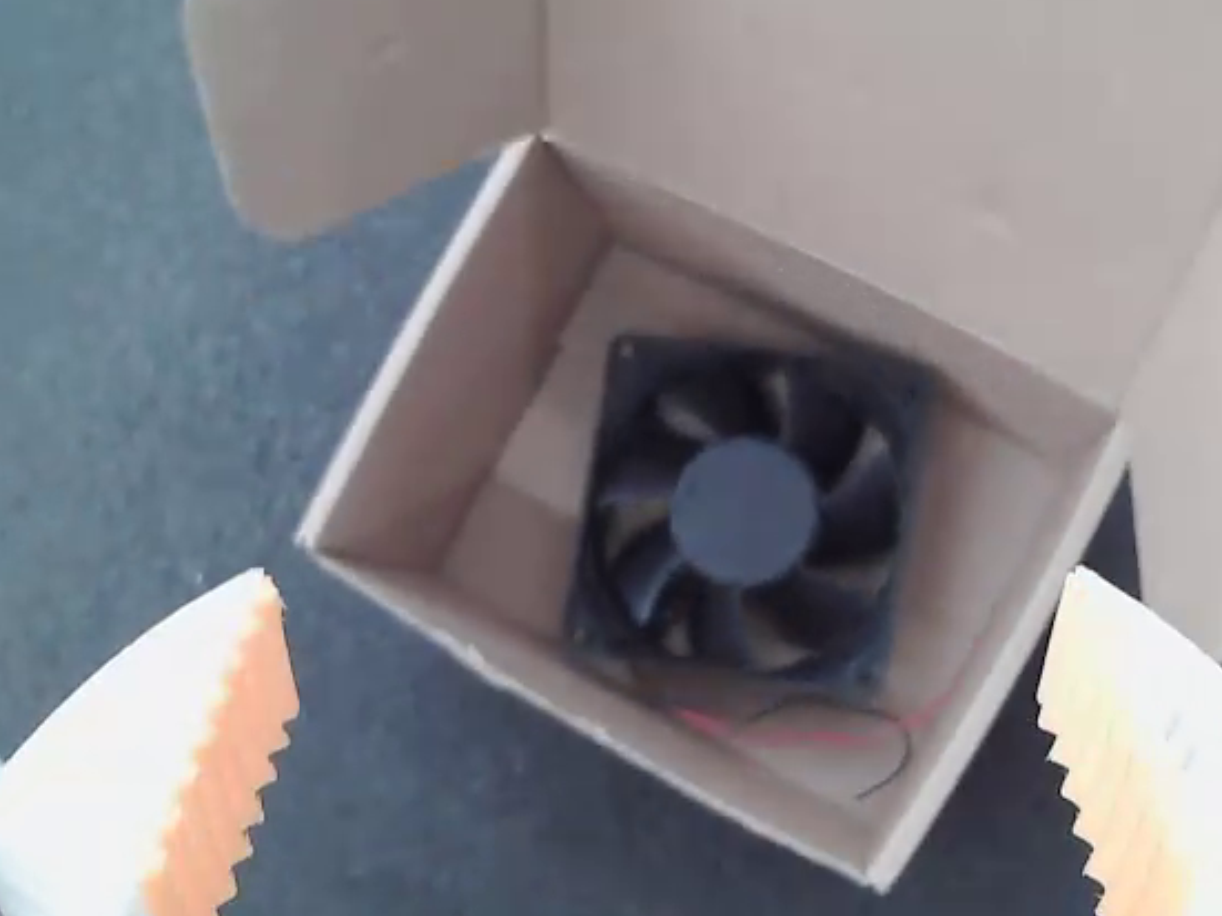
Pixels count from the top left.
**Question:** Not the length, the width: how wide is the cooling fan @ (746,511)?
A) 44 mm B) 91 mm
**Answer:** B

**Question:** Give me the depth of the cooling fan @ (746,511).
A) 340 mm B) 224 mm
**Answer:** A

